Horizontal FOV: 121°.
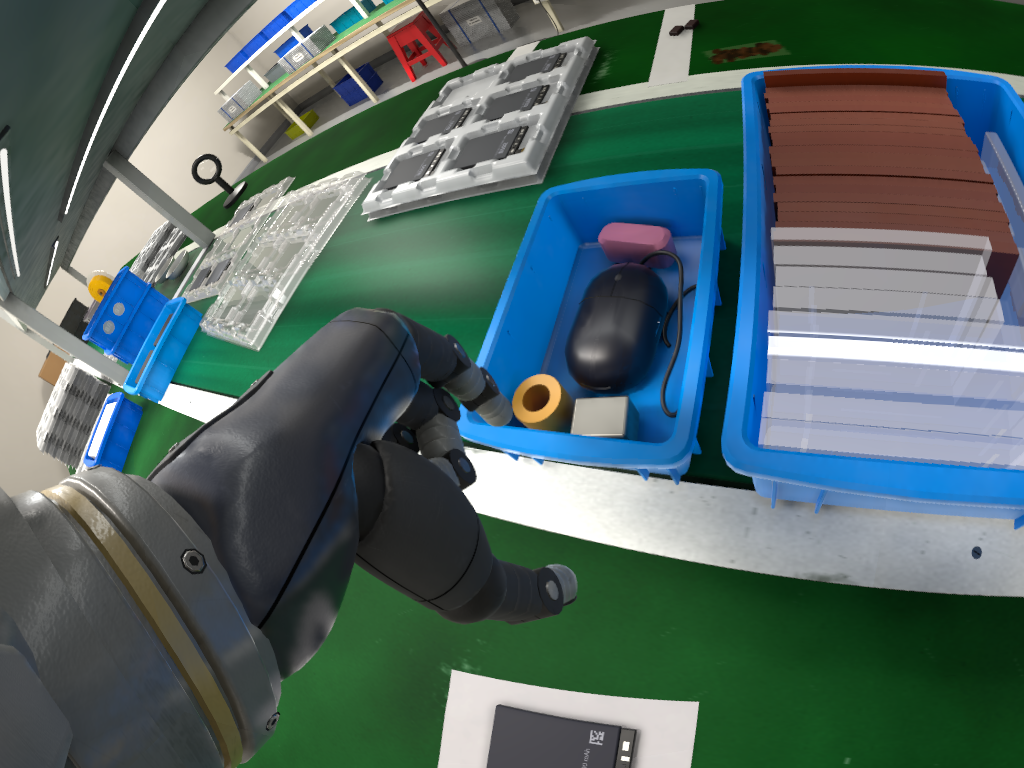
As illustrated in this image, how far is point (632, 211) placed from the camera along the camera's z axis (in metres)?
0.33

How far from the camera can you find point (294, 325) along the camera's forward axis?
0.57 meters

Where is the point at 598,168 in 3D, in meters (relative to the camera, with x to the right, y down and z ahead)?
(0.083, -0.207, 0.430)

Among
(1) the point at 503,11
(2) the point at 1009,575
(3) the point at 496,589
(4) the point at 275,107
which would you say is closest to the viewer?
(3) the point at 496,589

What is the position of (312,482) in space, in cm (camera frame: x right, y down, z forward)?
(-3.5, 1.7, 7.9)

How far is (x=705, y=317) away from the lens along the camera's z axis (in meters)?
0.23

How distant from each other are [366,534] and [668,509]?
0.20 metres

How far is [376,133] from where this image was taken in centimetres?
79.5

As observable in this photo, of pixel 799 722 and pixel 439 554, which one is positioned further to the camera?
pixel 799 722

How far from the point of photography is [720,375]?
0.28 meters

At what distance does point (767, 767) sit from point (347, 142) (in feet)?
3.52

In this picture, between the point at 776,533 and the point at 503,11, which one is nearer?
the point at 776,533

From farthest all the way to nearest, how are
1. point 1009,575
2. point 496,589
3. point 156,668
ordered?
point 1009,575, point 496,589, point 156,668

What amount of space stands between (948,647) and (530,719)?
0.23m

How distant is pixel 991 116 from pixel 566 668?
0.48 m

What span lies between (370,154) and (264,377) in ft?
2.55

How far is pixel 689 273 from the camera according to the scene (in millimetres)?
321

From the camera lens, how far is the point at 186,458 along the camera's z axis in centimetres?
7.1

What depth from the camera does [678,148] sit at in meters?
0.39

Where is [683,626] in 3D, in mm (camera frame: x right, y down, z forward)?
(90, 127, 222)

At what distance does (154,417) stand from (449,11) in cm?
369.6

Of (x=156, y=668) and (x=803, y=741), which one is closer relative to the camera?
(x=156, y=668)

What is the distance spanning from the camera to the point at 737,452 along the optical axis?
0.567 ft
